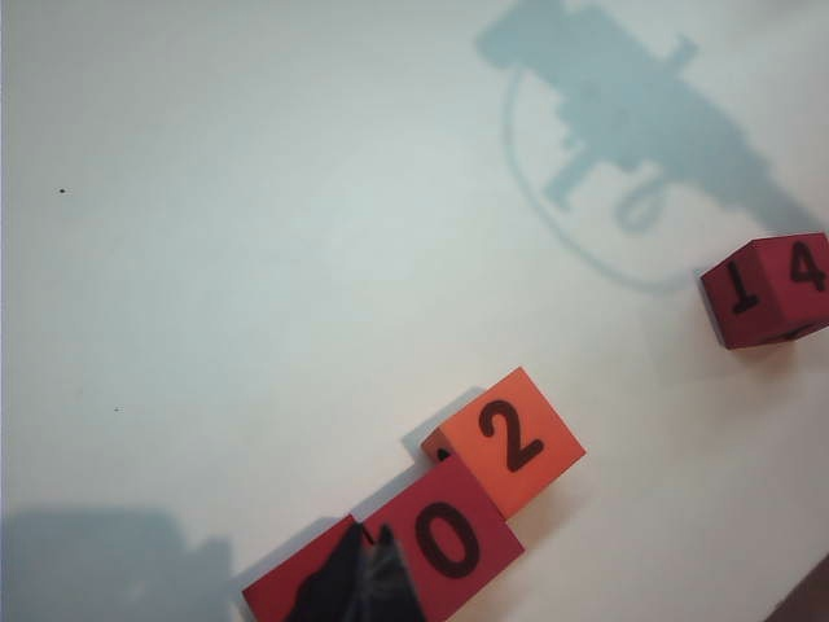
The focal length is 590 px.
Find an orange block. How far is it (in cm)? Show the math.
Position in the image: (508, 434)
Endpoints: (468, 404), (541, 491)
Size in the image = sqrt((541 - 468)^2 + (491 - 404)^2) = 114 px
Actual size: about 4.9 cm
Depth = focal length * actual size / size in the image = 590 * 4.9 / 114 = 25.4 cm
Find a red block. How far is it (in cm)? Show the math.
Position in the image: (767, 292)
Endpoints: (762, 238), (776, 341)
Size in the image = sqrt((776 - 762)^2 + (341 - 238)^2) = 104 px
Actual size: about 6.2 cm
Depth = focal length * actual size / size in the image = 590 * 6.2 / 104 = 35.2 cm
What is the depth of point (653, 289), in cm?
36.9
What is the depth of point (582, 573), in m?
0.299
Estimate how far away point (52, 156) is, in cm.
33.7
